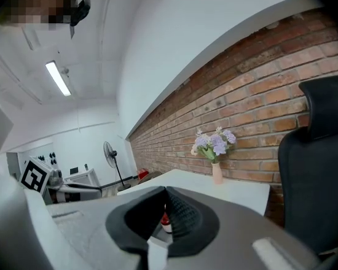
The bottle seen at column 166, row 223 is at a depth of 22.3 centimeters.
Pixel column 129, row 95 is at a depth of 147.4 centimeters.
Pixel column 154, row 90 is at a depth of 74.9 centimeters.
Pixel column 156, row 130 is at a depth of 118.4 centimeters.
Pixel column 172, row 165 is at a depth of 99.2 centimeters.
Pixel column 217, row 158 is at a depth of 47.0 centimeters.
